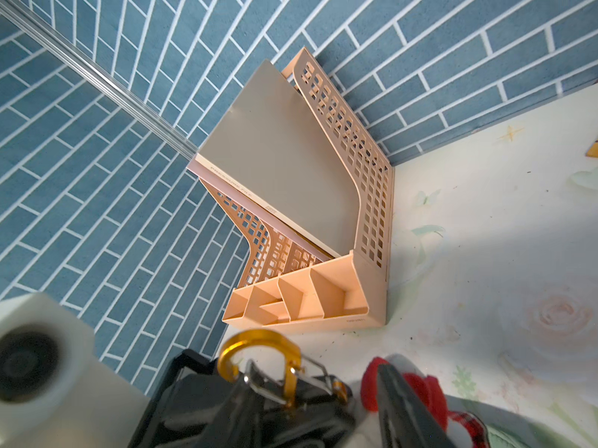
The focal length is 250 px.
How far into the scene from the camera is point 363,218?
0.393 meters

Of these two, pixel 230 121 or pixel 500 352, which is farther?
pixel 230 121

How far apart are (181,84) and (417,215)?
59.1 centimetres

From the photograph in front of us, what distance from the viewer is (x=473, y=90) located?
41.0 centimetres

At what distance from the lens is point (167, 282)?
0.688m

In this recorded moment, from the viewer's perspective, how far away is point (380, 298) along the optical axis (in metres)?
0.357

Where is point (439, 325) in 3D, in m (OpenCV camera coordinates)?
(0.176, 0.119, 0.301)

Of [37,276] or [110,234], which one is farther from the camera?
[110,234]

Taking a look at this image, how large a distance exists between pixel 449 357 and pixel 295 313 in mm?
249

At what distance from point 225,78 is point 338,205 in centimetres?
38.1

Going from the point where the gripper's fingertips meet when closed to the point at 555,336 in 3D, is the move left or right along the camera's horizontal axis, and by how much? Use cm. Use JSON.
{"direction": "right", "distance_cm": 23.7}

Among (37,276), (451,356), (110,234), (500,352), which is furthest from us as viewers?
(110,234)

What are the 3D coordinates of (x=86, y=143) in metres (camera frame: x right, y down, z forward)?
(-0.499, -0.177, 0.634)

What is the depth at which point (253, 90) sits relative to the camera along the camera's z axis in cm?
36.9

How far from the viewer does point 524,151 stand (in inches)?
13.69

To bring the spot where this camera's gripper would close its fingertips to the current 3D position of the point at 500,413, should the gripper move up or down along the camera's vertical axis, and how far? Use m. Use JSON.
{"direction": "down", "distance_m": 0.113}

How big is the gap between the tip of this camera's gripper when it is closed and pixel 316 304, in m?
0.360

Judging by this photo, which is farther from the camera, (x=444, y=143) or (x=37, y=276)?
(x=37, y=276)

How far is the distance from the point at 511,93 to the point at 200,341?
0.858 meters

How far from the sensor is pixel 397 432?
0.073 m

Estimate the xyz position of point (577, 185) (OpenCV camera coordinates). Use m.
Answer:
(0.327, -0.043, 0.276)

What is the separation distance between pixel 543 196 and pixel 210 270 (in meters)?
0.756

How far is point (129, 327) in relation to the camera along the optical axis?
61.7 centimetres

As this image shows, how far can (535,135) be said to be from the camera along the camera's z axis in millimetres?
346

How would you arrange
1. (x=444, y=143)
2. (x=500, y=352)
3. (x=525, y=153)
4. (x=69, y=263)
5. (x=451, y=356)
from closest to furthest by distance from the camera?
1. (x=500, y=352)
2. (x=451, y=356)
3. (x=525, y=153)
4. (x=444, y=143)
5. (x=69, y=263)

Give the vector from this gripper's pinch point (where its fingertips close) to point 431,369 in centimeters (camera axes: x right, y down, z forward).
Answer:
(14.9, 10.5, 18.7)

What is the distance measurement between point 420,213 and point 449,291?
0.144 meters
